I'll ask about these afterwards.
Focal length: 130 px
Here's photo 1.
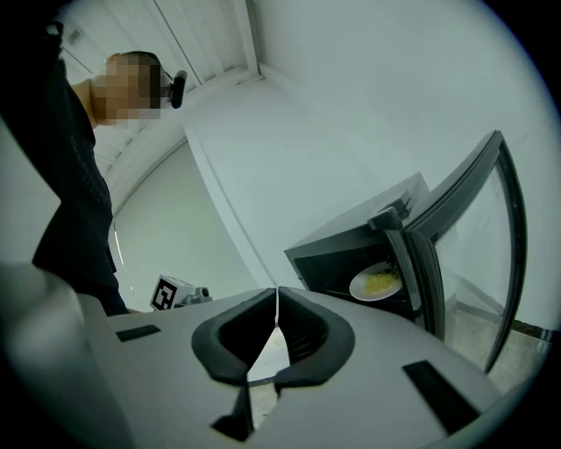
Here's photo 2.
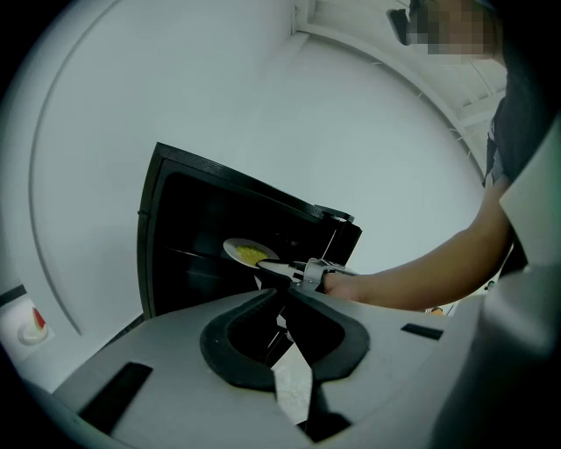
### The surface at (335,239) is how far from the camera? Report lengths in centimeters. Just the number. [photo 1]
23.5

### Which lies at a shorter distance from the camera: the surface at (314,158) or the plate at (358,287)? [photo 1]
plate at (358,287)

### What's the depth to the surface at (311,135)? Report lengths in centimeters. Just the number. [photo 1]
88.7

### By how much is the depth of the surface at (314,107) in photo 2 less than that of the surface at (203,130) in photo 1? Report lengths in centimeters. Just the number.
21.4

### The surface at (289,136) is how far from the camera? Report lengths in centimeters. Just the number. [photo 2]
82.1

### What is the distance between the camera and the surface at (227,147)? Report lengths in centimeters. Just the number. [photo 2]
79.5

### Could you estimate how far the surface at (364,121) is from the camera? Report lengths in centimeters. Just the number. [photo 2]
76.7

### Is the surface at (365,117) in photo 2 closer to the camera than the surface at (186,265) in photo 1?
yes

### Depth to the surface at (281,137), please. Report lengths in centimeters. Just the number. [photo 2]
82.4

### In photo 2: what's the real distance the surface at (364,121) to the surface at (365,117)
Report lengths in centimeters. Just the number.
5.1

